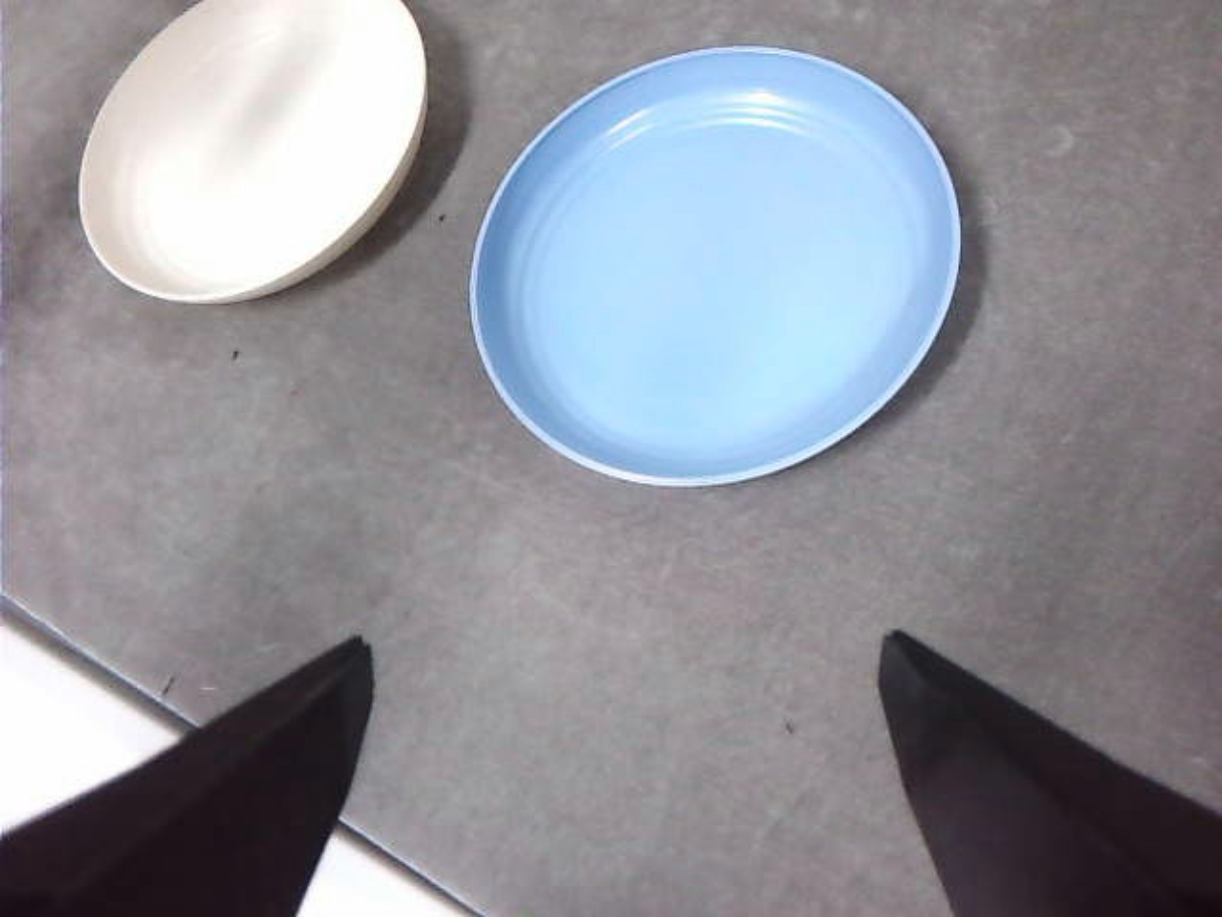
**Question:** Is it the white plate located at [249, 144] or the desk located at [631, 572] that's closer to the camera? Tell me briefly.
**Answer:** The desk is the nearer one.

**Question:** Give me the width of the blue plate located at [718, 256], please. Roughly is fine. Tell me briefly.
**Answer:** It's about 20 cm across.

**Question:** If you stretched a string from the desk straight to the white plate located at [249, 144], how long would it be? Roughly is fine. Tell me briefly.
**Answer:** About 32 cm.

